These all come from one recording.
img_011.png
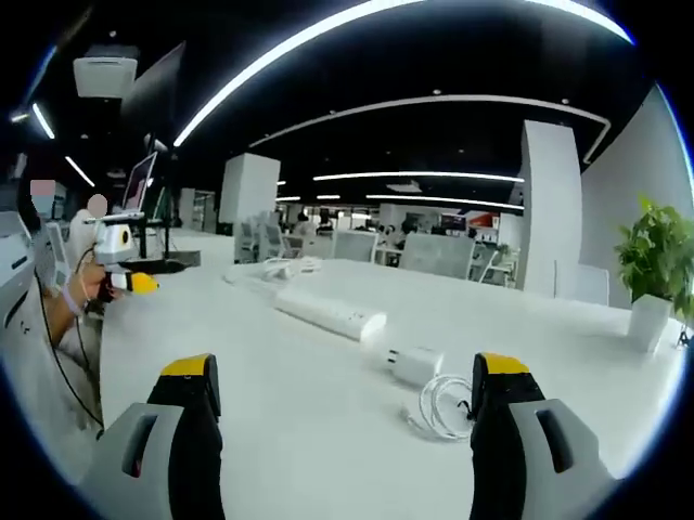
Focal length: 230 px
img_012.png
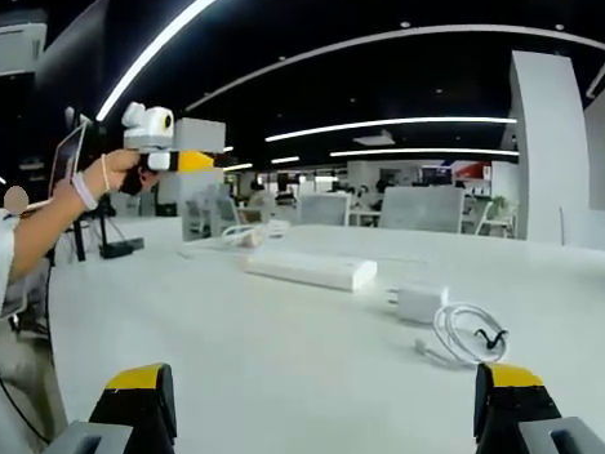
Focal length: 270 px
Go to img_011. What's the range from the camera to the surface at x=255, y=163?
Roughly 4.33 m
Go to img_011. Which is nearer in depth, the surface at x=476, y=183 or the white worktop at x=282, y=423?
The white worktop at x=282, y=423
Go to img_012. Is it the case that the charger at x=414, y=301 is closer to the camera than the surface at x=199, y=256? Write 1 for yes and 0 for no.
1
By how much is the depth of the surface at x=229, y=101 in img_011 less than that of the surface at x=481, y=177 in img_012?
1.38 m
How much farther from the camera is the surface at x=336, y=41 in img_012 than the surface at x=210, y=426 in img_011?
2.51 m
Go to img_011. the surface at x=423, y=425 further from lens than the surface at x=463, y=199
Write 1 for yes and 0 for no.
0
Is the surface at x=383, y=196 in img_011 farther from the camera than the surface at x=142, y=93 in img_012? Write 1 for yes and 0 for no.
1
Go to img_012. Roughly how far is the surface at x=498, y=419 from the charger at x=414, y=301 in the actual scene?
Roughly 0.21 m
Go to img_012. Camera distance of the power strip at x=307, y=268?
Roughly 0.40 m
